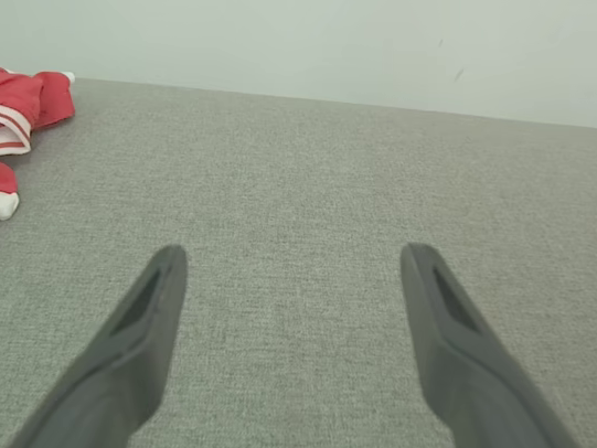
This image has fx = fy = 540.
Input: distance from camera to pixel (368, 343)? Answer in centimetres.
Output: Roughly 23.4 centimetres from the viewpoint.
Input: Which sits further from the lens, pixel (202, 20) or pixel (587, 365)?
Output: Pixel (202, 20) is more distant.
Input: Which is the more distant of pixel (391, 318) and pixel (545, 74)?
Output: The more distant is pixel (545, 74).
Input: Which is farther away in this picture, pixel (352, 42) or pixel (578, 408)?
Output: Farther: pixel (352, 42)
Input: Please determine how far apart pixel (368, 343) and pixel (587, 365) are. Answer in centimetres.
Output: Estimated: 10.0 centimetres.
